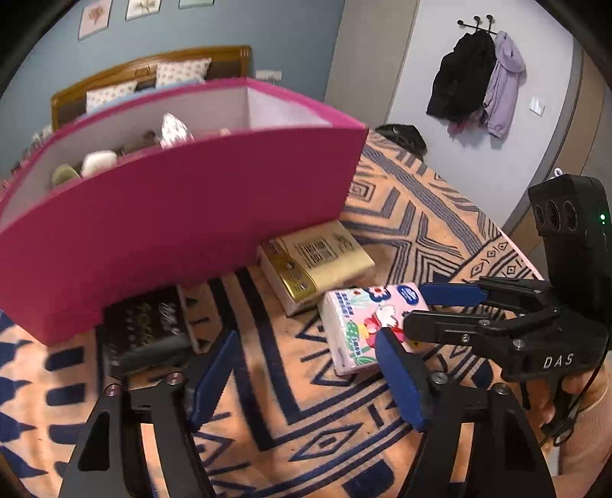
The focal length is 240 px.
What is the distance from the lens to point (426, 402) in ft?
0.20

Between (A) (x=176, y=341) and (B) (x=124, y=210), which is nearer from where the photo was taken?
(B) (x=124, y=210)

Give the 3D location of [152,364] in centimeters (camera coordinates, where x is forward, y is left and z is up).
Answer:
(10.8, 9.0, -5.4)

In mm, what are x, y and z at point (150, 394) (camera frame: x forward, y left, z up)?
(61, 55, -43)

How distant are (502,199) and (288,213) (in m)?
1.45

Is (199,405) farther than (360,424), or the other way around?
(360,424)

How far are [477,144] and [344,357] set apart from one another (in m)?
1.53

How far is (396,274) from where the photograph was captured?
20.3cm

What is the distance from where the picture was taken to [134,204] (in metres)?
0.09

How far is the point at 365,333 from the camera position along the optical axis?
13.2 cm

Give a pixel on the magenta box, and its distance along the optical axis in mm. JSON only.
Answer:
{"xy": [172, 215], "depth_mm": 107}

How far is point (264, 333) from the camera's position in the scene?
14.8 cm

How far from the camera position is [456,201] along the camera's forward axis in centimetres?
33.4

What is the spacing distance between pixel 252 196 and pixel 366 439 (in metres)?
0.16

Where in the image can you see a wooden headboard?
(153, 65)

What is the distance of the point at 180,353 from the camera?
0.12 metres

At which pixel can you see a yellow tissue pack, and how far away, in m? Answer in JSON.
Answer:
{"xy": [318, 264], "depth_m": 0.161}

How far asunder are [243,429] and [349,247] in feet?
0.47

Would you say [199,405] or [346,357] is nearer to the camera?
[199,405]

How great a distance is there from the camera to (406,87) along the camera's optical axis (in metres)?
1.20

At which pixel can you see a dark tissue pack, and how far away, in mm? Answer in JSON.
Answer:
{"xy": [145, 326], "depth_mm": 114}
